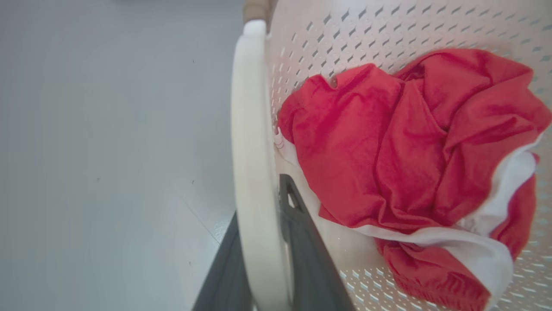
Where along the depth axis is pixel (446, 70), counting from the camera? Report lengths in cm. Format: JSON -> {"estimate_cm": 17.7}
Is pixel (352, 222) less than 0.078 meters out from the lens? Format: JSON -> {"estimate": false}
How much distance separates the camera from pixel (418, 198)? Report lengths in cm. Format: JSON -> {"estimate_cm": 17.9}
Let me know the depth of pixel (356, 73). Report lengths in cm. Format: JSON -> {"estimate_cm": 18.9}
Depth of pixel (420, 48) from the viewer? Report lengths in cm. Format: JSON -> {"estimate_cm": 18.0}
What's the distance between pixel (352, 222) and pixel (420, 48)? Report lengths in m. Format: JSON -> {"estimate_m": 0.164}
